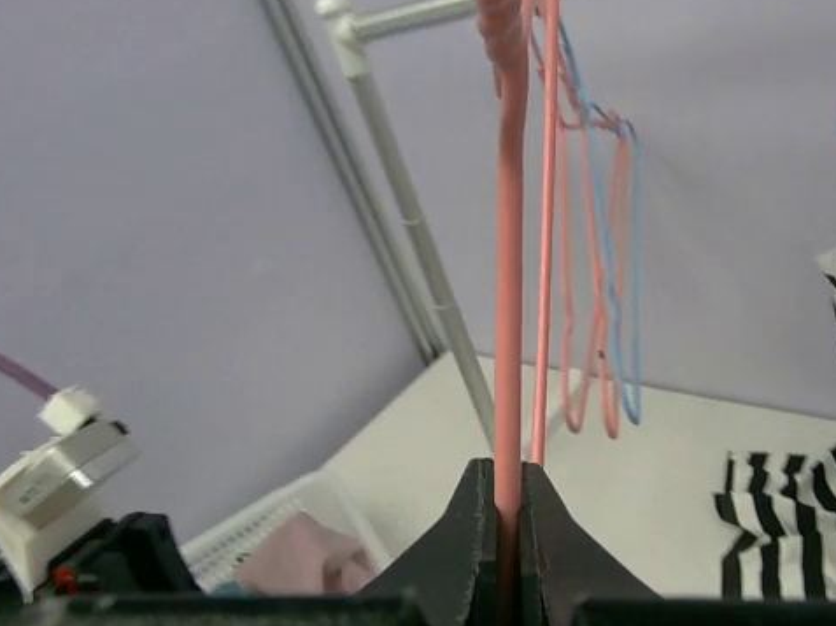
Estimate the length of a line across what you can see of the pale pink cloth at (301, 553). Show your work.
Physical size ≈ 10.7 cm
Endpoints: (250, 555), (364, 551)
Size in pixels = sqrt((364 - 250)^2 + (555 - 551)^2) = 114 px
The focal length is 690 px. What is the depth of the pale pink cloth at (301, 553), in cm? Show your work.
Distance = focal length * physical size / size in pixels = 690 * 10.7 / 114 = 64.8 cm
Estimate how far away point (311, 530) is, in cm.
67.9
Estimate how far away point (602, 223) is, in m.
0.790
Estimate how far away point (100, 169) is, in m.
0.748
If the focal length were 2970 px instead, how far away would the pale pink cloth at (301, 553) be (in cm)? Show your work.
Distance = focal length * physical size / size in pixels = 2970 * 10.7 / 114 = 278.8 cm
